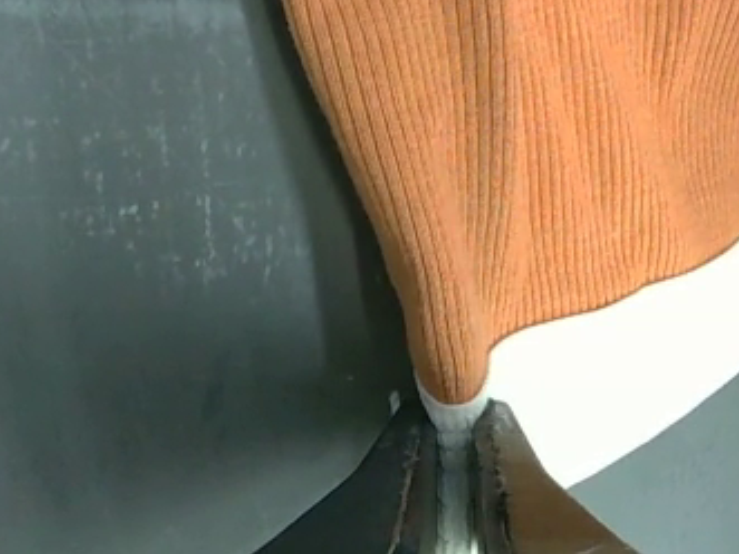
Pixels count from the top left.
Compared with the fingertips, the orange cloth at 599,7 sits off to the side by 0.023 m to the right.
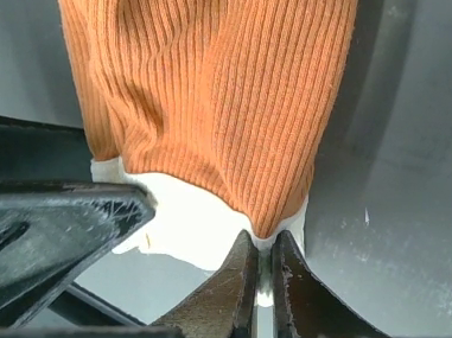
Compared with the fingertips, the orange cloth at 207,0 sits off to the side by 0.014 m to the left.
